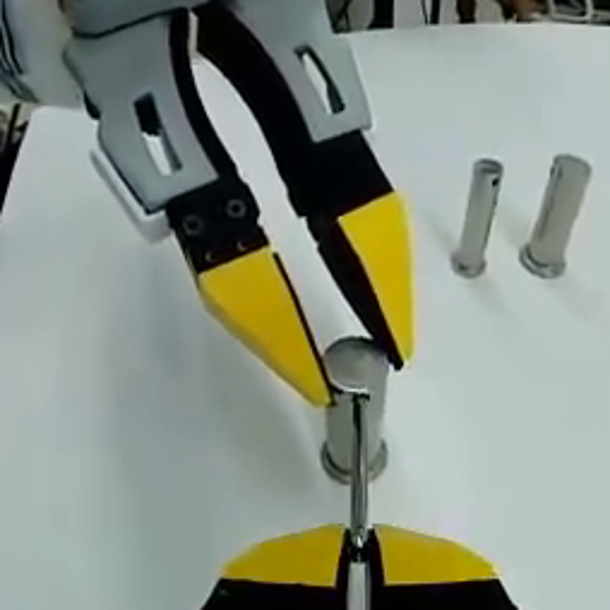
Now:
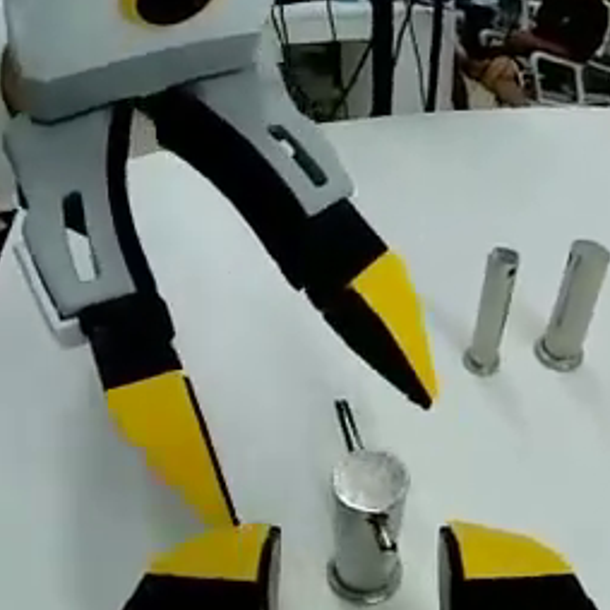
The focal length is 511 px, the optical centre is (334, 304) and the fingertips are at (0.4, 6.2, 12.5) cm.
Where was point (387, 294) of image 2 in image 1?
[376, 236]
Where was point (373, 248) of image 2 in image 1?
[375, 186]
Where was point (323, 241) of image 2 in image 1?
[324, 169]
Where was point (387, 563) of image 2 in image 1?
[373, 445]
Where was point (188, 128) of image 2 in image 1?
[223, 41]
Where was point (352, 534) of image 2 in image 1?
[339, 418]
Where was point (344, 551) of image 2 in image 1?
[334, 434]
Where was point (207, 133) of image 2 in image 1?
[239, 47]
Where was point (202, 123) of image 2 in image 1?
[236, 37]
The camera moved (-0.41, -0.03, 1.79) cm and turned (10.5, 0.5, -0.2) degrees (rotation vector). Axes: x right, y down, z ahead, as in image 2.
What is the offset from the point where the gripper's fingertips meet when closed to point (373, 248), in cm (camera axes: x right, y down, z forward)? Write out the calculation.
In image 1: (375, 186)
Lens distortion: too large to triangulate
Depth ≈ 16.0 cm
Right of the camera = (x − centre x) × depth / focal length = (373 − 334) × 16.0 / 511 = 1.2 cm
Down from the camera = (y − centre y) × depth / focal length = (248 − 304) × 16.0 / 511 = -1.8 cm
From the fingertips = (right, down, depth) − fingertips = (1.2, -1.8, 16.0) − (0.4, 6.2, 12.5) = (0.8, -8.0, 3.5) cm
Between the fingers? no
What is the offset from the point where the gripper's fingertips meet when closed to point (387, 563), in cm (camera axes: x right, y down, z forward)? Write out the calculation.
In image 1: (373, 445)
Lens distortion: too large to triangulate
Depth ≈ 13.7 cm
Right of the camera ≈ 1.6 cm
Down from the camera ≈ 7.7 cm
From the fingertips = (right, down, depth) − fingertips = (1.6, 7.7, 13.7) − (0.4, 6.2, 12.5) = (1.2, 1.5, 1.2) cm
Between the fingers? maybe
